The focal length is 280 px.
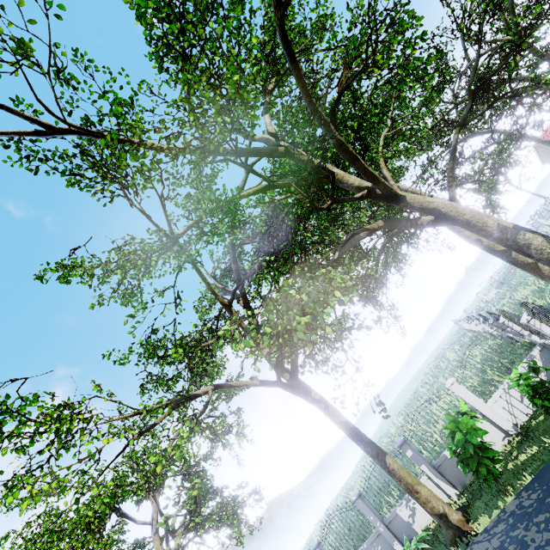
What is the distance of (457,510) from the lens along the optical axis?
940 centimetres

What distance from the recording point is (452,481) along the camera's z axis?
10.7 meters

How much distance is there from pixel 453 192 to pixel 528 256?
582 cm

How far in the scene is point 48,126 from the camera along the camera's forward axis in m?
7.43

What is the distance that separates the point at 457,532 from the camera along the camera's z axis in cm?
859

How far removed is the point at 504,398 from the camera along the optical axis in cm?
1029

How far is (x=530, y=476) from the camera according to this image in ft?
25.9

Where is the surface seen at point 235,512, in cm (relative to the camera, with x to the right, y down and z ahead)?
(-229, 1360, 1573)

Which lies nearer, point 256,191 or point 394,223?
point 394,223

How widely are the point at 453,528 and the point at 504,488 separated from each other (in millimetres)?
2060

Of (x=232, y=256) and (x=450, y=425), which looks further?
(x=232, y=256)

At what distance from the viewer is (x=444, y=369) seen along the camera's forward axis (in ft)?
105

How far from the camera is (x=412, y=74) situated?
829 cm

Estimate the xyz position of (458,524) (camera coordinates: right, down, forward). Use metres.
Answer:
(5.79, 7.87, 8.67)

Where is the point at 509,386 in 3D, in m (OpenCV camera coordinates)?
(8.74, 4.15, 10.27)

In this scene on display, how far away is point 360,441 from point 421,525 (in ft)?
14.6

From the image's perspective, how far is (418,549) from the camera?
31.4 ft

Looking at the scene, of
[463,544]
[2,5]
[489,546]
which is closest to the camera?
[2,5]

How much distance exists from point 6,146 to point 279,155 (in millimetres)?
7974

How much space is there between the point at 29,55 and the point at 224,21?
6262 mm

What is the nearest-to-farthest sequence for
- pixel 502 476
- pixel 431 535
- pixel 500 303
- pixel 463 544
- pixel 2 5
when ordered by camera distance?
pixel 2 5, pixel 463 544, pixel 502 476, pixel 431 535, pixel 500 303

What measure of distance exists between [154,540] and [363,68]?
23.8 m
